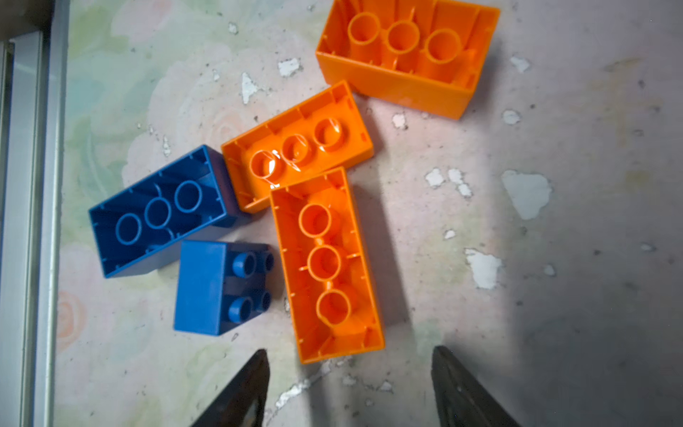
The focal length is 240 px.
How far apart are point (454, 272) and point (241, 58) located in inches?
5.84

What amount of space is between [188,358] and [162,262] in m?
0.047

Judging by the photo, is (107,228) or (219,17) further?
(219,17)

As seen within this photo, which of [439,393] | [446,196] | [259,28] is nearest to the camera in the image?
[439,393]

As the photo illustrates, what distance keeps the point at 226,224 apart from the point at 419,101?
97 mm

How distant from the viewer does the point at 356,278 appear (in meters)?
0.103

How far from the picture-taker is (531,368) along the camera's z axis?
97mm

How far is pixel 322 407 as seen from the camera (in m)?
0.108

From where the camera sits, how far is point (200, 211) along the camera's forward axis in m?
0.106

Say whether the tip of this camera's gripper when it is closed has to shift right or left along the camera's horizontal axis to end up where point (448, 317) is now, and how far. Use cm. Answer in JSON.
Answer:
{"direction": "right", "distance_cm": 4.4}

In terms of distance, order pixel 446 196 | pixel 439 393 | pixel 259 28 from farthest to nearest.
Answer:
pixel 259 28
pixel 446 196
pixel 439 393

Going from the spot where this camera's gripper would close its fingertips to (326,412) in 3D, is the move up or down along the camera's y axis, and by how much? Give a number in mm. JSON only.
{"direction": "down", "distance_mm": 29}

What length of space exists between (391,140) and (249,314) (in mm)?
93

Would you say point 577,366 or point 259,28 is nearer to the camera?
point 577,366

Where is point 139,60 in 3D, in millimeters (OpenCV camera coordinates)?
(-121, -89, 141)

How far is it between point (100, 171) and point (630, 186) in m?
0.259

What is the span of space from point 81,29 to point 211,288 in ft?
0.617

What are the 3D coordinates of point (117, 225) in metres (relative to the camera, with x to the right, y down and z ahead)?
(-0.102, 0.001, 0.107)

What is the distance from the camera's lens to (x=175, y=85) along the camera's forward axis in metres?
0.135

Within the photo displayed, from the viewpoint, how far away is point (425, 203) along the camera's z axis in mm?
109

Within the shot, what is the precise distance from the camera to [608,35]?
0.338 ft

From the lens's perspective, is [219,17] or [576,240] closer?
[576,240]

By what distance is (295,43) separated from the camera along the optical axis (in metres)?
0.126

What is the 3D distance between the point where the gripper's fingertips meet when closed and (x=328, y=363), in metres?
0.019

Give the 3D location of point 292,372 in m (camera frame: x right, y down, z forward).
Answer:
(-0.025, 0.065, 0.111)

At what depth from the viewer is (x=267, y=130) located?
0.114 m

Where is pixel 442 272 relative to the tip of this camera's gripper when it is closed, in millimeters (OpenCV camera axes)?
(43, -30, 11)
